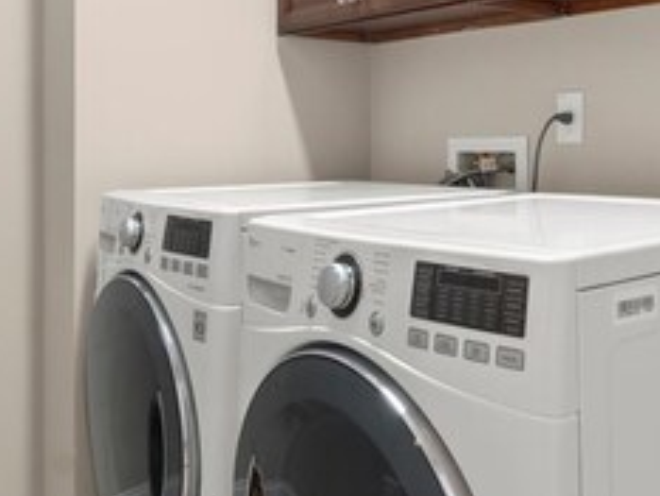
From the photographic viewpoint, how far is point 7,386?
8.16 feet

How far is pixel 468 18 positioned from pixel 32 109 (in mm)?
1211

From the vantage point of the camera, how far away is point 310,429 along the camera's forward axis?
1.21 m

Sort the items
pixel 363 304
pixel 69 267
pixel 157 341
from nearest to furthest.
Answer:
pixel 363 304 < pixel 157 341 < pixel 69 267

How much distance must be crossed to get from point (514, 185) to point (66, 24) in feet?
3.92

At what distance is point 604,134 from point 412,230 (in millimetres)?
823

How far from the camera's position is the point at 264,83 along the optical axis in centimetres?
243

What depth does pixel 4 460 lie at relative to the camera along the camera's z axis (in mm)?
2508

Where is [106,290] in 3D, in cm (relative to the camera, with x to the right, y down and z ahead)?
(-47, 8, 198)

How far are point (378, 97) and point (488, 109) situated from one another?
572mm

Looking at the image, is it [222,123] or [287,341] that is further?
[222,123]

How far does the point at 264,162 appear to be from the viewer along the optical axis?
8.09ft

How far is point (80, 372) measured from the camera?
7.52 feet

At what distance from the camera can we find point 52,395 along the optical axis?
95.8 inches

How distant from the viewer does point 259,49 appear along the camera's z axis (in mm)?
2405

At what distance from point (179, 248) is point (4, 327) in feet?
3.33

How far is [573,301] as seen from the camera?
844mm

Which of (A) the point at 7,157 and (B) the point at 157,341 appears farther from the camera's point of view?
(A) the point at 7,157

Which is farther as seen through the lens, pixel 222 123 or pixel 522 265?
pixel 222 123

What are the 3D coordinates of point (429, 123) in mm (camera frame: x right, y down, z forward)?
(296, -368, 2362)

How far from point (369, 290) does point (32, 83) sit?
164 centimetres

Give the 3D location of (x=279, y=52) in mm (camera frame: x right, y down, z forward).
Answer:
(-137, -582, 2441)

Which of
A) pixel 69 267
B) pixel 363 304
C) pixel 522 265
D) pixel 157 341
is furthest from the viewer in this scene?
pixel 69 267
